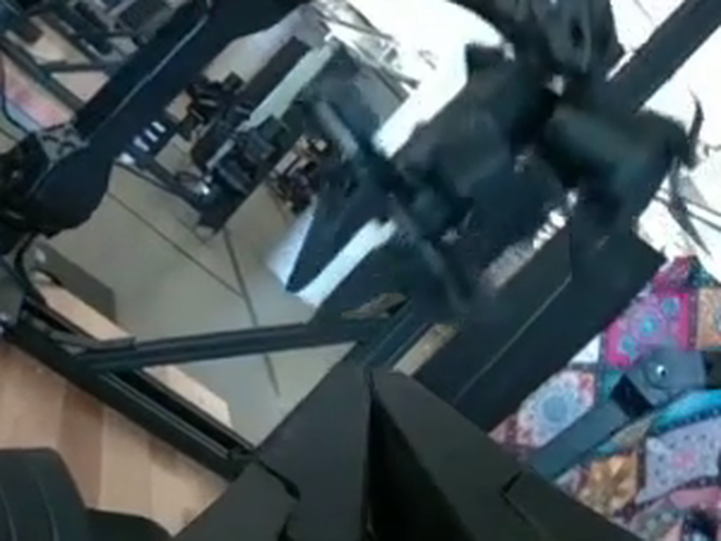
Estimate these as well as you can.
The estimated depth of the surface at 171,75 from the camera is 66 cm.
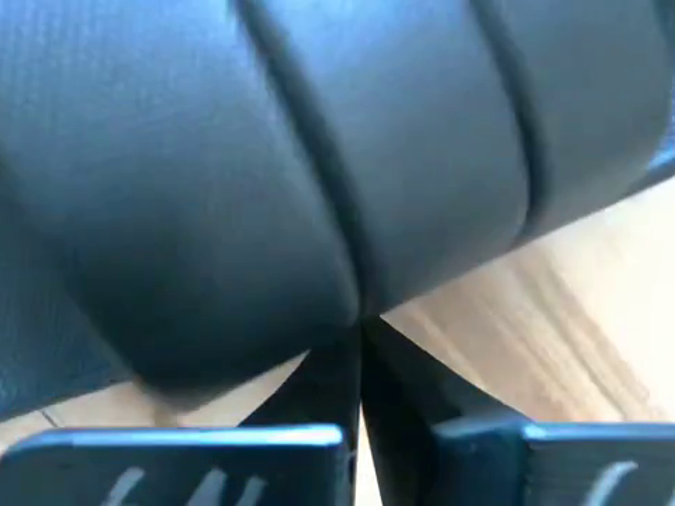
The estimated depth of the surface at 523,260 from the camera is 12 cm.
